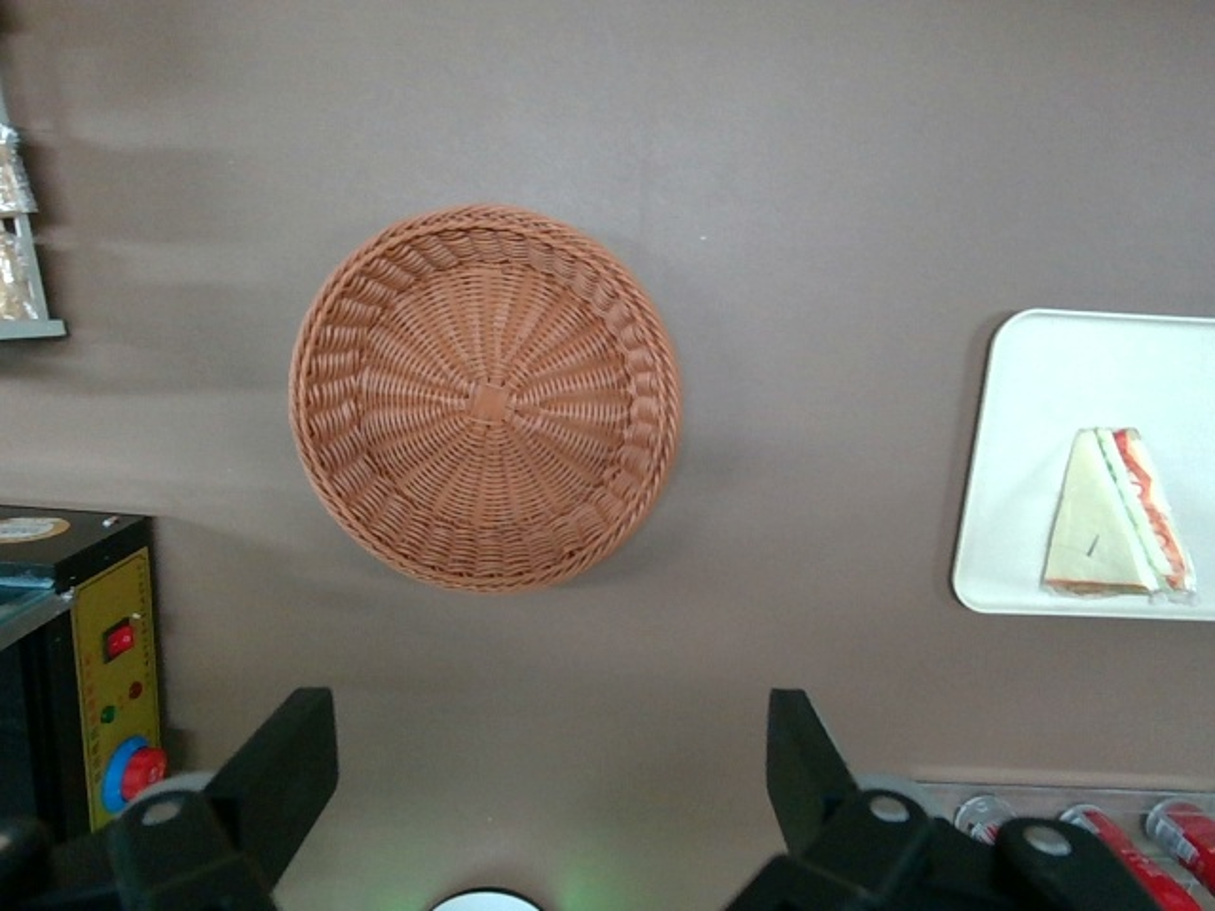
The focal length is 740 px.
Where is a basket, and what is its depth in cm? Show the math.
Position in the image: (486, 378)
Endpoints: (291, 398), (678, 398)
Span in pixels = 678 - 291 = 387 px
True span ≈ 28.9 cm
Depth = focal length * true span / span in pixels = 740 * 28.9 / 387 = 55.3 cm
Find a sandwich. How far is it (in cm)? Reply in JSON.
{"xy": [1115, 541], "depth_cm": 57.7}
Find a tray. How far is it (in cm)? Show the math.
Position in the image: (1069, 371)
Endpoints: (1083, 616), (1093, 314)
Span in pixels = sqrt((1093 - 1083)^2 + (616 - 314)^2) = 302 px
True span ≈ 26.9 cm
Depth = focal length * true span / span in pixels = 740 * 26.9 / 302 = 65.9 cm
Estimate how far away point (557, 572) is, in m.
0.58
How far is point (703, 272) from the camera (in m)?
0.59
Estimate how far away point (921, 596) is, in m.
0.66
